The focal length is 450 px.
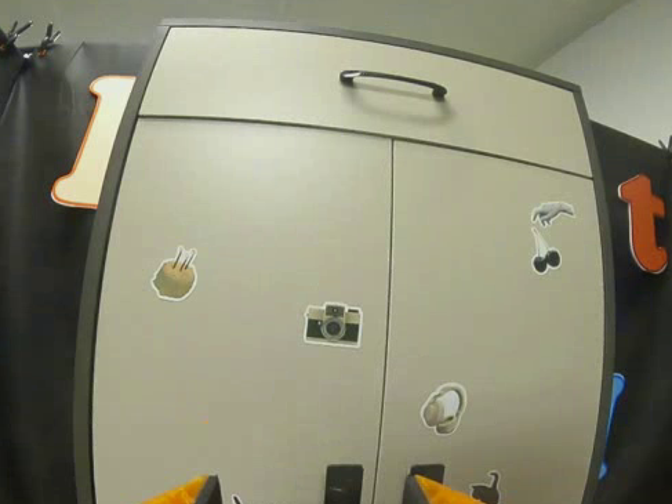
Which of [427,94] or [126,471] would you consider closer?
[126,471]

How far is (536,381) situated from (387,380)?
142 millimetres

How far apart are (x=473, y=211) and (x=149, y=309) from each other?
0.963 ft

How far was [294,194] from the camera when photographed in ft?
1.200

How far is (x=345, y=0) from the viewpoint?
1.512 m

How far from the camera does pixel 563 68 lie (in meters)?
1.561

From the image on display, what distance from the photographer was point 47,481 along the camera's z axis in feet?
1.788

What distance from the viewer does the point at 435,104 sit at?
1.408 ft

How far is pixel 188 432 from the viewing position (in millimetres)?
299

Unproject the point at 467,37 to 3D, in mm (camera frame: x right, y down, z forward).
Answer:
(574, -1068, 1664)

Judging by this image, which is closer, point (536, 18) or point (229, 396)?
point (229, 396)

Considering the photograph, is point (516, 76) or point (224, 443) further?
point (516, 76)

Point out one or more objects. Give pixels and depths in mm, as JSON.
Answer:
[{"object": "pale grey cabinet", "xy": [264, 379], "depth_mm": 318}, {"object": "bar handle", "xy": [392, 80], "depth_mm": 429}]

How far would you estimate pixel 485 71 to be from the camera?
45.5 cm

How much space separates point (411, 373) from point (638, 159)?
906mm

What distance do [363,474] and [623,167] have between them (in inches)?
36.29

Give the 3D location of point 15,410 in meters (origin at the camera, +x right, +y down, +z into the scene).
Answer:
(-0.540, 0.292, 0.554)

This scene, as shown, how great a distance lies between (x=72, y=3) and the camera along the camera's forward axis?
1353mm
